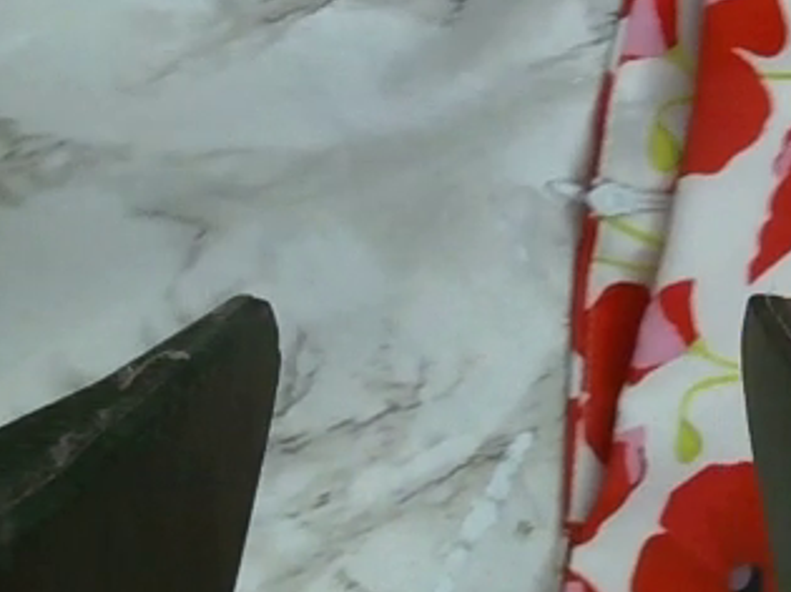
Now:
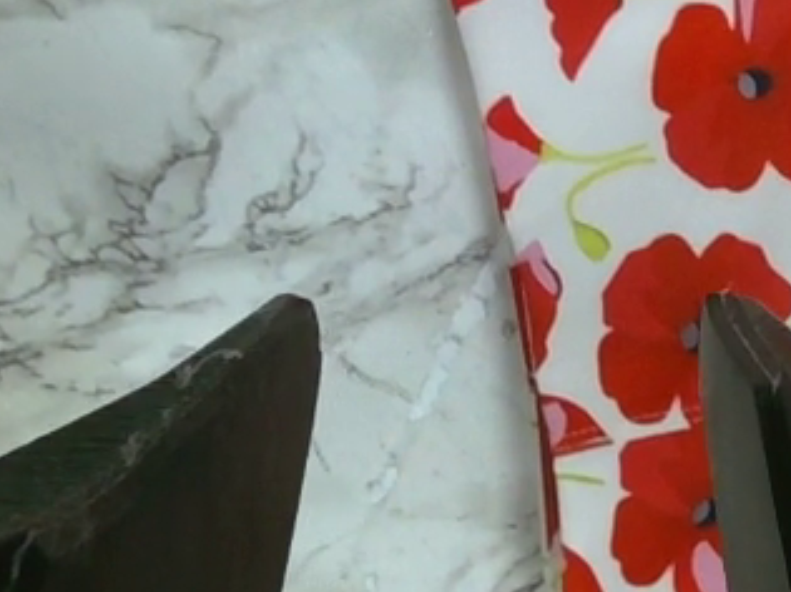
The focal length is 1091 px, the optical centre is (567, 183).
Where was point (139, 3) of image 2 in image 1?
[110, 186]
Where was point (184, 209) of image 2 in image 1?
hidden
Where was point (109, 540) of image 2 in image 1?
on the gripper
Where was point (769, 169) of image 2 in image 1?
out of view
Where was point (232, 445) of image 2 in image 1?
on the gripper
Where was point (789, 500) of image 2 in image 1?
on the gripper
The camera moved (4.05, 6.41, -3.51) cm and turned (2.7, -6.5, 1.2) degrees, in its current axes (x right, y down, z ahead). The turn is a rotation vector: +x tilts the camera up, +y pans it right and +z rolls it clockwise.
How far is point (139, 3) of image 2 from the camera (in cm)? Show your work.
In image 1: (110, 186)
Lens distortion: small
Corrected for the turn = (110, 186) rotated by (-2.7, 6.5, -1.2) degrees = (250, 244)
Shift in y = 244 - 3 = 241 px
Pixels from centre = 244 - 183 = 61 px
Depth = (focal length * move down - pixels from centre * move ahead) / shift = (1091 * 6.41 - 61 * (-3.51)) / 241 = (6993.31 - (-214.11)) / 241 = 7207.42 / 241 = 29.9 cm
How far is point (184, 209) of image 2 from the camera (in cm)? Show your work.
In image 1: hidden, so can't triangulate
Depth by eye ~ 30.2 cm
